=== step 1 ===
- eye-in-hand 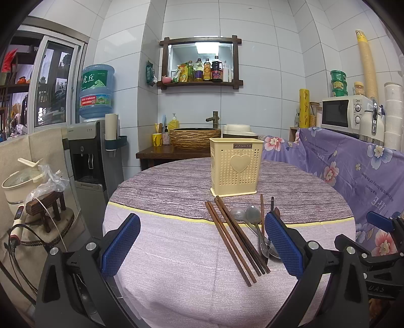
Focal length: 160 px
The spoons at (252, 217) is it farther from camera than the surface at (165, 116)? nope
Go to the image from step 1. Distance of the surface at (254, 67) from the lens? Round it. 1.17 meters
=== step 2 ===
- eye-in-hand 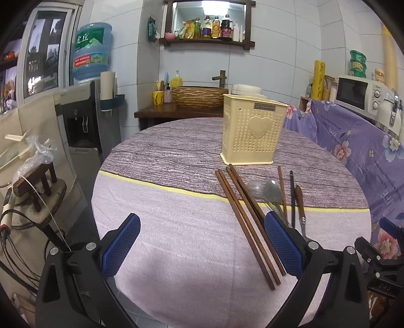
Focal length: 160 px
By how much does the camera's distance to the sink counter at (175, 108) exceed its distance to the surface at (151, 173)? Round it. 0.62 meters
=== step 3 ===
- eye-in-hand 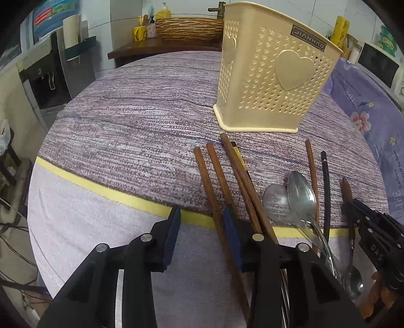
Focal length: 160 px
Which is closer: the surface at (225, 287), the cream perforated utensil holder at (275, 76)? the surface at (225, 287)
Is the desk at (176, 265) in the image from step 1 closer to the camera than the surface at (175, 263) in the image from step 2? nope
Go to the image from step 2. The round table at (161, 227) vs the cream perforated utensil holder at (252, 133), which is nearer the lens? the round table
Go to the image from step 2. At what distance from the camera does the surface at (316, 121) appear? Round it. 0.89 meters
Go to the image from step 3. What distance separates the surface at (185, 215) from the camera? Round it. 0.13 meters
